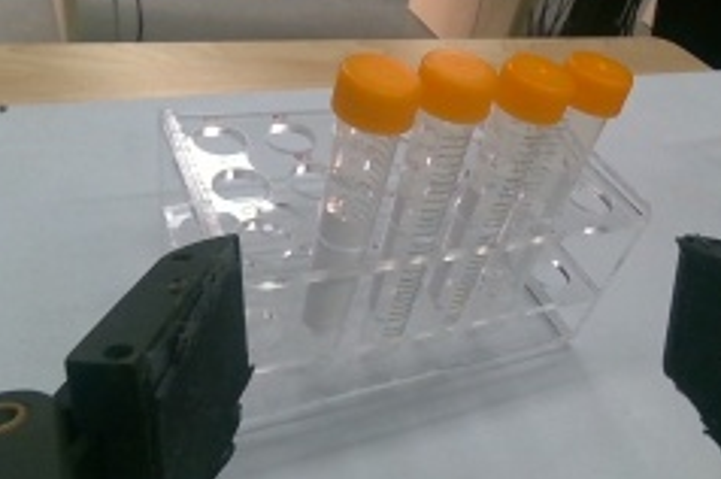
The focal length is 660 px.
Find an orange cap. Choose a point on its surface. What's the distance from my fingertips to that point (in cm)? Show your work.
Where the fingertips would meet: at (450, 307), depth ≈ 11.2 cm
Orange cap: at (374, 89), depth ≈ 15.3 cm
Forward = object depth - fingertip depth = 15.3 - 11.2 = 4.1 cm
Right of the fingertips ≈ -1.4 cm
Down from the fingertips ≈ -4.8 cm
Total distance = sqrt(forward^2 + right^2 + down^2) = sqrt(4.1^2 + (-1.4)^2 + (-4.8)^2) = 6.5 cm
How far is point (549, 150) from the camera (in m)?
0.199
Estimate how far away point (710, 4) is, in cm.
131.3
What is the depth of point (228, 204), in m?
0.189
